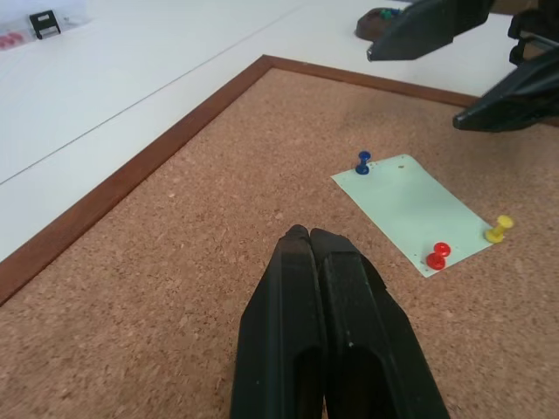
Ranking pixel 530,148 and pixel 540,311 by depth, the farther comes out as pixel 530,148.
The depth of pixel 21,173 is 19.8 cm.
As far as I can tell, pixel 400,133 is 22.2 cm from the camera.
Along the camera's viewing axis, pixel 328,183 is 18.6 cm out.
Pixel 150,158 sits 19.6 cm from the camera.
Pixel 423,15 sits 17.7 cm from the camera.
The Euclidean distance from pixel 530,148 to pixel 21,173 measures 30.9 cm.
The distance separating pixel 400,133 and pixel 540,311 is roughly 12.8 cm.
